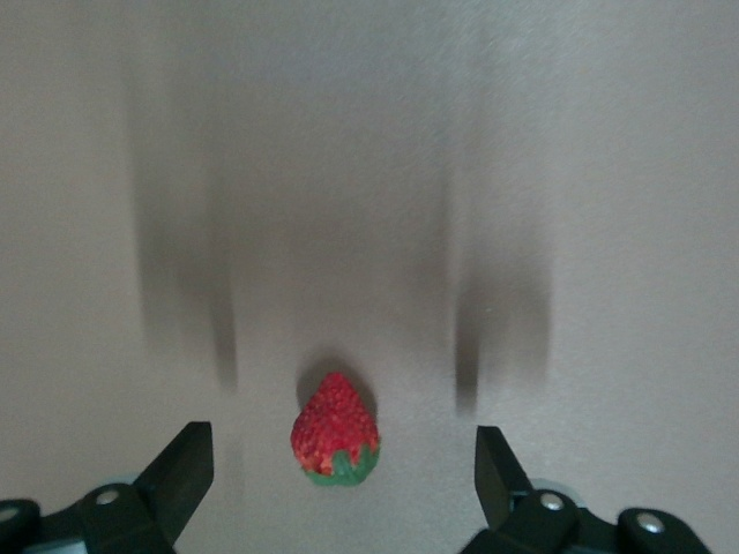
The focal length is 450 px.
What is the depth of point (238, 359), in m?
0.173
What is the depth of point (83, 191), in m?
0.171
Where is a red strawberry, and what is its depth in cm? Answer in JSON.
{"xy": [334, 431], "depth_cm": 14.8}
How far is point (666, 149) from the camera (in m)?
0.145
